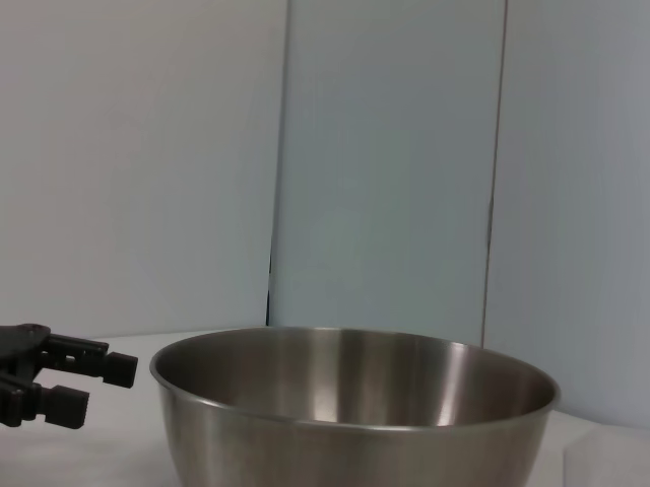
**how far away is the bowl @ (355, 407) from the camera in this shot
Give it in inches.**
17

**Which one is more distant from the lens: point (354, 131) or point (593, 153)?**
point (354, 131)

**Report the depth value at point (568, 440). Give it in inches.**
21

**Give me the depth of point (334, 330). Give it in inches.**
18

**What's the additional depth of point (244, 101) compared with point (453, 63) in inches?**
7

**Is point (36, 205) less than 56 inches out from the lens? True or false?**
True

